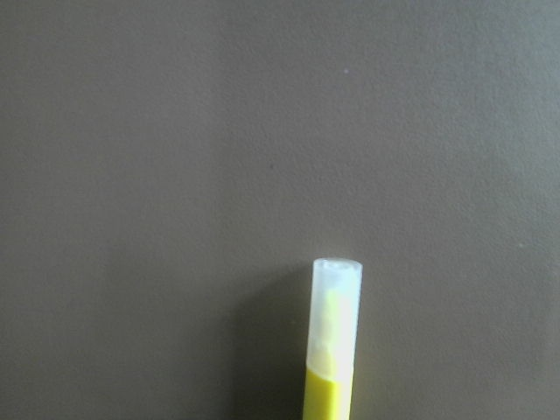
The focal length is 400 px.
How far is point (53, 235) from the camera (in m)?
0.13
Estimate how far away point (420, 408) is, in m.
0.14
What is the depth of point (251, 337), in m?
0.14
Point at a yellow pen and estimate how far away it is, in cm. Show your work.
Pixel: (337, 276)
Endpoints: (308, 338), (355, 341)
Size in pixels = √((355 − 308)² + (341 − 338)²) = 47 px
Physical size ≈ 1.5 cm
Depth = focal length × physical size / size in pixels = 400 × 1.5 / 47 = 12.8 cm
